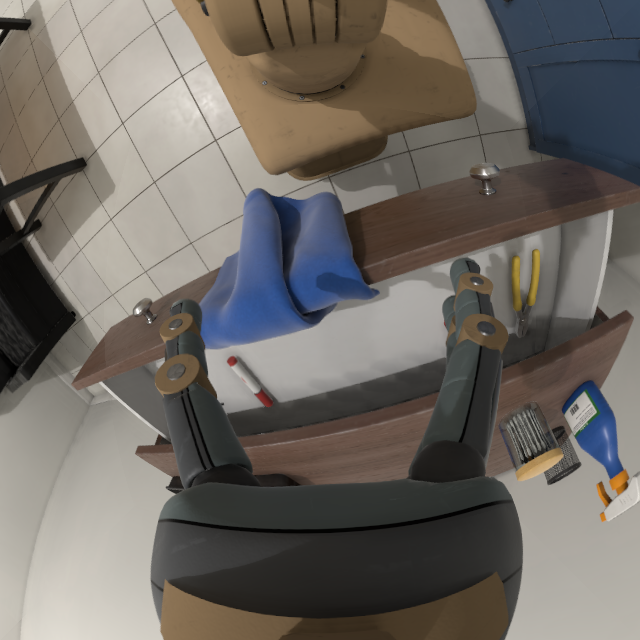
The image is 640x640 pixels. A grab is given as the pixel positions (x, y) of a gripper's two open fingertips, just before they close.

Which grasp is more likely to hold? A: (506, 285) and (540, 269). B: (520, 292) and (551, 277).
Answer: A

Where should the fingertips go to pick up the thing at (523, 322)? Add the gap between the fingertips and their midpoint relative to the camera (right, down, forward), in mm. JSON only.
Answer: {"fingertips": [[502, 297], [540, 286]], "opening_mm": 83, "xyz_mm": [329, -46, 362]}

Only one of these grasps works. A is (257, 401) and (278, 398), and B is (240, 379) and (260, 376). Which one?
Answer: B

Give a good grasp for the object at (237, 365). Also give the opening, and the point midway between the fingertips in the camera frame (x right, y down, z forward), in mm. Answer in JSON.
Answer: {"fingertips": [[244, 385], [266, 381]], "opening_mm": 47, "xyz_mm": [-119, 116, 486]}

